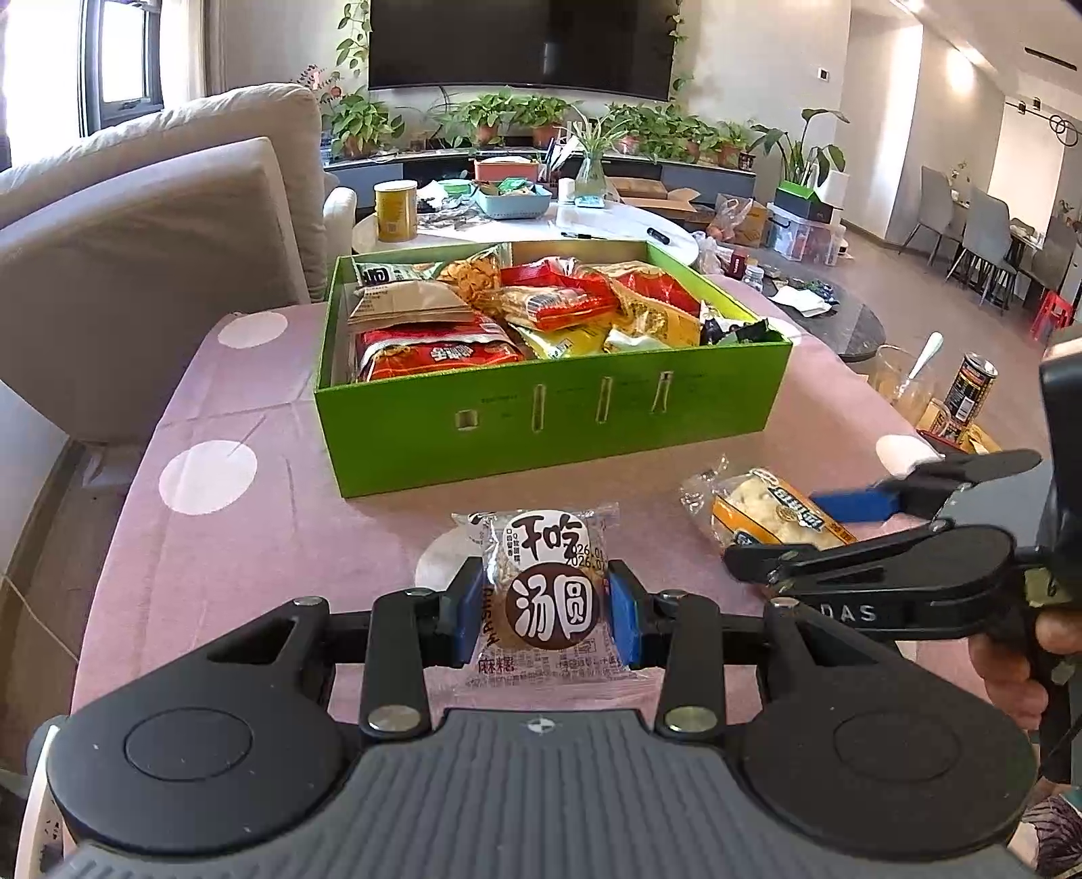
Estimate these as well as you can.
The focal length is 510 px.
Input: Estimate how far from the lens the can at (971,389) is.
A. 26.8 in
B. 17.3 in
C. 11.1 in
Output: B.
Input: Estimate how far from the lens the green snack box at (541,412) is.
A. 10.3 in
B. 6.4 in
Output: A.
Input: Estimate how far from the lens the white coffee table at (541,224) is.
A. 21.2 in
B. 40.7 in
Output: B.
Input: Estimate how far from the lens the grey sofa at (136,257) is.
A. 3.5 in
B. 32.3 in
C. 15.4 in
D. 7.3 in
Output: C.
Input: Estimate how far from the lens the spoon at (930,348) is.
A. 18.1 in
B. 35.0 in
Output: A.
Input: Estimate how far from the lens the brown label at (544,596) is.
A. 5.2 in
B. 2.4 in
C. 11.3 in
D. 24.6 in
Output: A.
